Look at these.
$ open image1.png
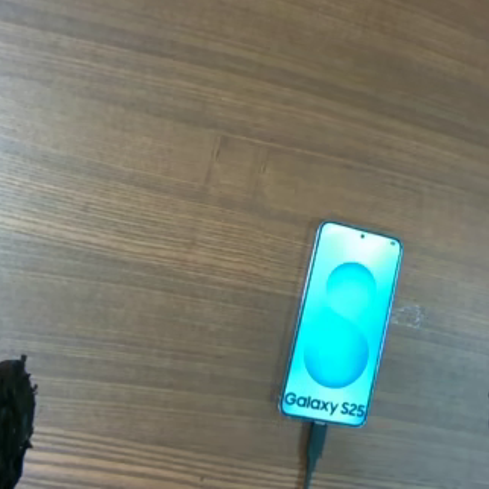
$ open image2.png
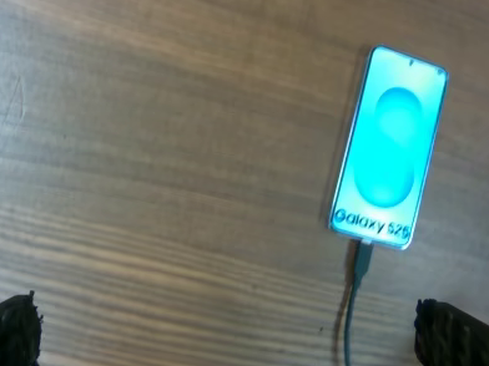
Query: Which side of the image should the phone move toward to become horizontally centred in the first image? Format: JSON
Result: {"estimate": "left"}
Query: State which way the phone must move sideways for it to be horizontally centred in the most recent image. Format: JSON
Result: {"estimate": "left"}
